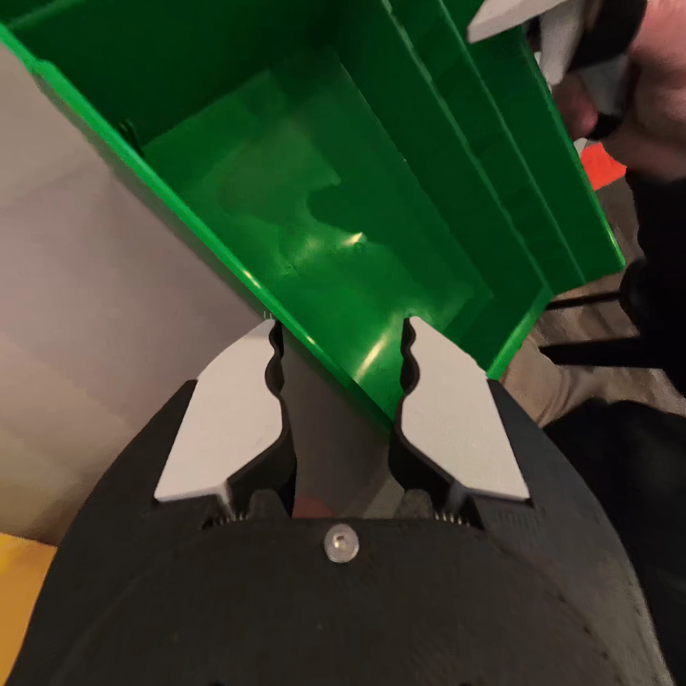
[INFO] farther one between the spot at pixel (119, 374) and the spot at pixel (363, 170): the spot at pixel (363, 170)
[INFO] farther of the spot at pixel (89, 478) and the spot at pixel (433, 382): the spot at pixel (89, 478)
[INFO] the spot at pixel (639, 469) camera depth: 0.257 metres
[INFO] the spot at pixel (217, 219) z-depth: 0.188 metres
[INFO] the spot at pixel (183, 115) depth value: 0.176 metres
